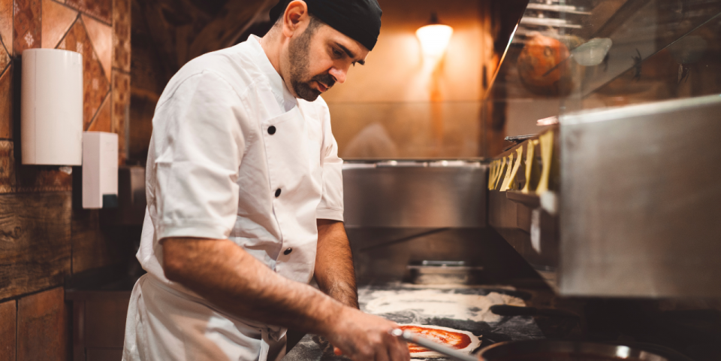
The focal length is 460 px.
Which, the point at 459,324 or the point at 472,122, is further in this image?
the point at 472,122

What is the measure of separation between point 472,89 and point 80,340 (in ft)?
7.50

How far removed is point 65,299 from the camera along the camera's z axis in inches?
74.5

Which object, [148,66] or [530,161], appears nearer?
[530,161]

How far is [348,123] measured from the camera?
276cm

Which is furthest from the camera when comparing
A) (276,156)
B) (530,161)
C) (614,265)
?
(276,156)

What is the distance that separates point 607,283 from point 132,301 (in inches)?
45.1

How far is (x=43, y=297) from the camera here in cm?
177

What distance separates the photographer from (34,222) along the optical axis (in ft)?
5.70

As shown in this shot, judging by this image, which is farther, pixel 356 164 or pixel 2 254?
pixel 356 164

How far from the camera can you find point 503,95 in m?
2.45

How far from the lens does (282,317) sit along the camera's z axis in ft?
2.95

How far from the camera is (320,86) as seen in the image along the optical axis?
1141 mm

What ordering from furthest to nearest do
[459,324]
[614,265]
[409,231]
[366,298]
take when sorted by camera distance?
[409,231], [366,298], [459,324], [614,265]

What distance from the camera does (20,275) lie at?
5.48 ft

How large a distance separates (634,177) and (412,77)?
220 cm

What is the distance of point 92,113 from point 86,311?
32.9 inches

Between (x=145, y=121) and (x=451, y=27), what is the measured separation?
1796mm

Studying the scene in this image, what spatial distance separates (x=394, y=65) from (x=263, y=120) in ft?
5.94

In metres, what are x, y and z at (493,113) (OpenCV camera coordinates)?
(0.74, -0.37, 2.58)

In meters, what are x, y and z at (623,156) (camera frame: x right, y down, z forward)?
(0.34, -0.03, 0.61)

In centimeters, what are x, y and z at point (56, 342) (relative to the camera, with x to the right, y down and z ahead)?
(-121, 64, 184)

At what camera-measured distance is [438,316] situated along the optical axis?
1625mm
